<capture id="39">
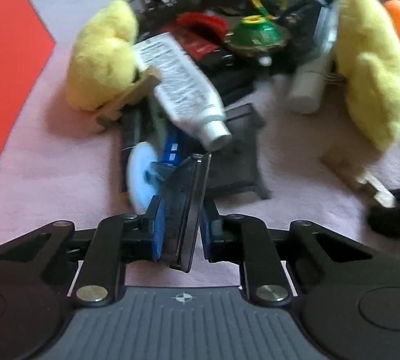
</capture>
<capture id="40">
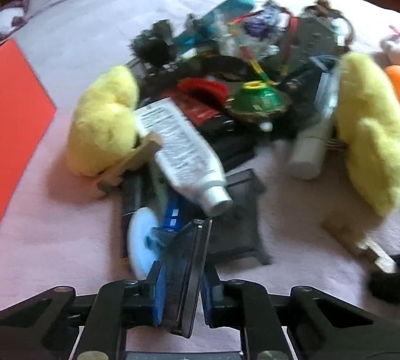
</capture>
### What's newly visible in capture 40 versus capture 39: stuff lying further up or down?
up

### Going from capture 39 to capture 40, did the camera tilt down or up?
up

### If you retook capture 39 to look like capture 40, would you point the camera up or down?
up

